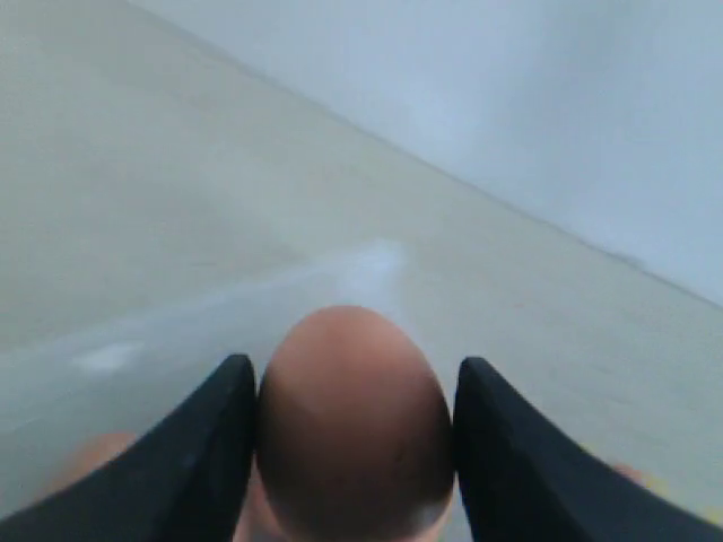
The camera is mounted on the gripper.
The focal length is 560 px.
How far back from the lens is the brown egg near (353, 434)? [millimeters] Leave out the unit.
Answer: 98
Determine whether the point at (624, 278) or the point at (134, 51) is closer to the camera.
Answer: point at (624, 278)
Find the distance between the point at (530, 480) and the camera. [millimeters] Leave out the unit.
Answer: 75
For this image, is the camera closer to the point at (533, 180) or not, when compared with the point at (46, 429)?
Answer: no
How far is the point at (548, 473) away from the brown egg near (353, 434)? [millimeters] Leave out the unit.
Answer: 35
